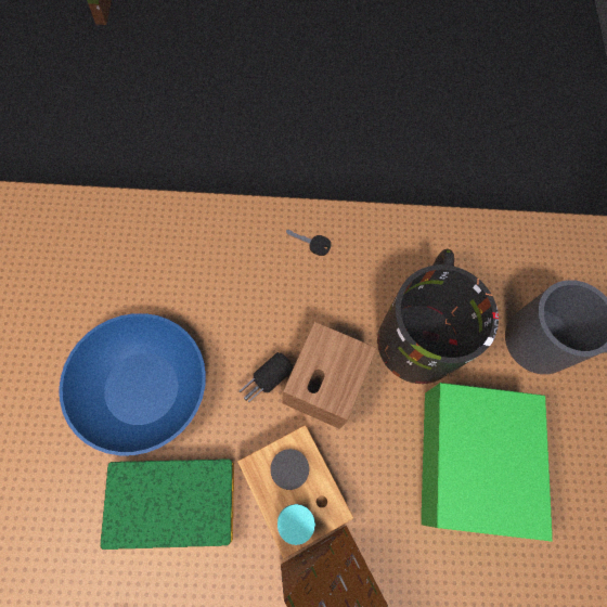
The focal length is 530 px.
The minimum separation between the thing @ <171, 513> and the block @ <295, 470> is 5 millimeters.
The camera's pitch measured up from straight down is 20 deg.
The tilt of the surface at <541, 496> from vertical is 90 deg.
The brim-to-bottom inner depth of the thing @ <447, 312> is 89 millimeters.
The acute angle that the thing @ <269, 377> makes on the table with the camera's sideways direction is 43 deg.
